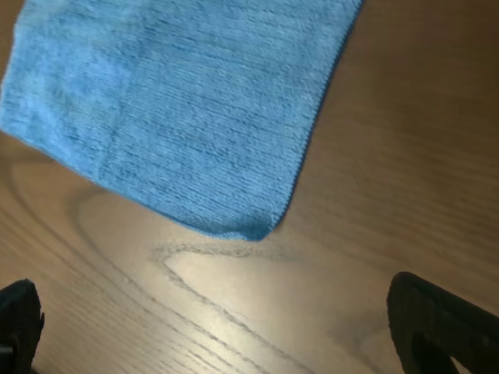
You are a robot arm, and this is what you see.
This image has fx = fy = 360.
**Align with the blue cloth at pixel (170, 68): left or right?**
left

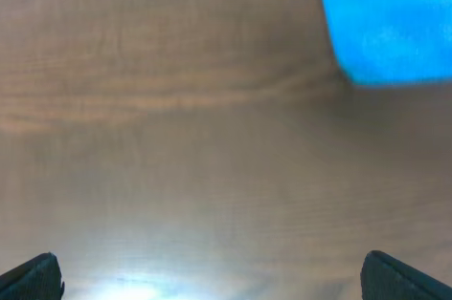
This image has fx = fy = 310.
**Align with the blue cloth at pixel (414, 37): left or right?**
right

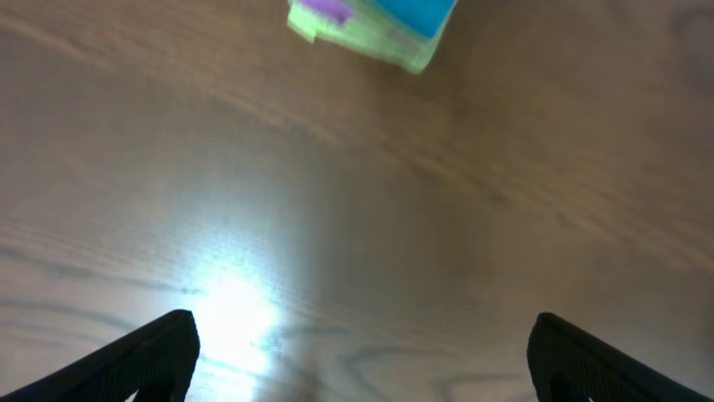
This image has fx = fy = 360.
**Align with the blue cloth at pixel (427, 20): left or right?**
right

